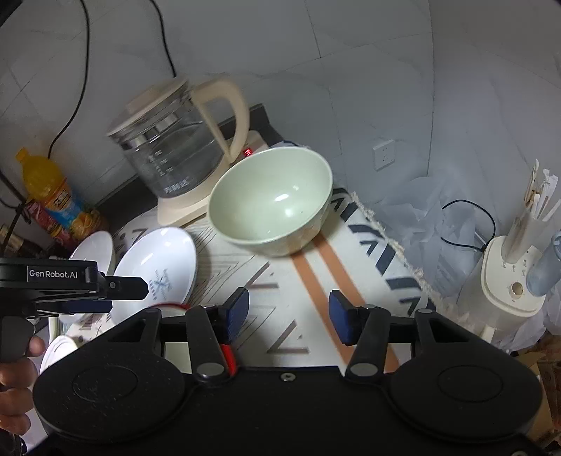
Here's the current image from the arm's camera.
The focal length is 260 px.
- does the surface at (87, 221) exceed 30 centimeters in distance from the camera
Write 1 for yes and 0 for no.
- 1
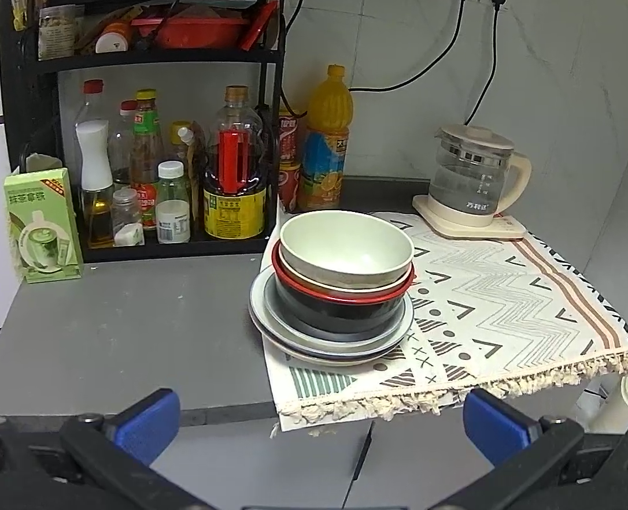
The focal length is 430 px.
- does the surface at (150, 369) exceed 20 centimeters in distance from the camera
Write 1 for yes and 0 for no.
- 1
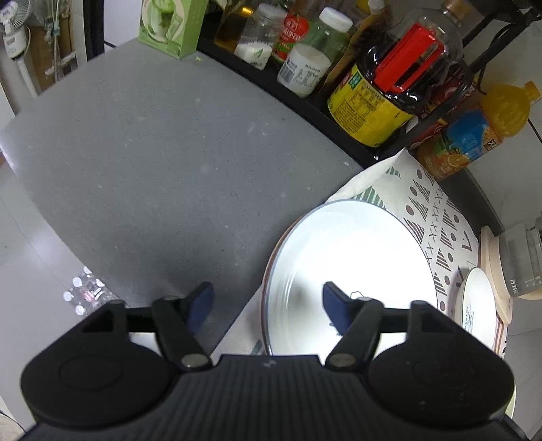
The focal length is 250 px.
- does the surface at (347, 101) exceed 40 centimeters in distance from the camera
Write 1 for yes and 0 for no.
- 0
